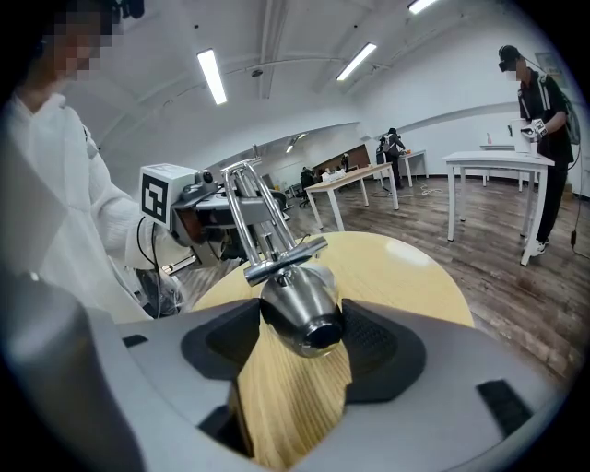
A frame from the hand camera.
| the tabletop at (406, 268) distance to camera | 0.21m |
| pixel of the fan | no fan in this image |
| farthest of the spot at (201, 280) and the spot at (213, 156) | the spot at (213, 156) |
